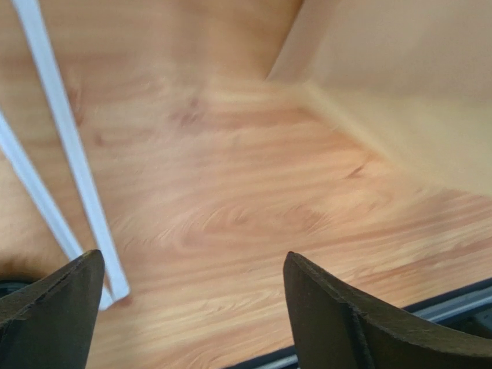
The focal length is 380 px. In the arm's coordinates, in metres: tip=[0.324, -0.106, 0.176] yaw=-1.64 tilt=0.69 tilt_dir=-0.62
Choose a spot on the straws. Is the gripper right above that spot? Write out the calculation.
Straws: pixel (72, 148)
Spot straight below the gripper: (112, 178)
Gap right in the image: about -0.028 m
Gap up in the image: about 0.025 m
Image right, in the arm's axes = (cos(yaw), sin(yaw)) = (cos(-1.64), sin(-1.64)) = (-0.069, -0.998)
Image up, in the arm's axes = (-sin(yaw), cos(yaw)) = (0.998, -0.069)
Move = gap right * image right + gap up * image up = -0.028 * (-0.069, -0.998) + 0.025 * (0.998, -0.069) = (0.027, 0.026) m
Goal = tip + move = (0.324, -0.106) + (0.027, 0.026) = (0.351, -0.080) m
Length of the move = sqrt(0.027^2 + 0.026^2) = 0.037 m
Lined up (within 0.02 m)? 0.037 >= 0.02, so no
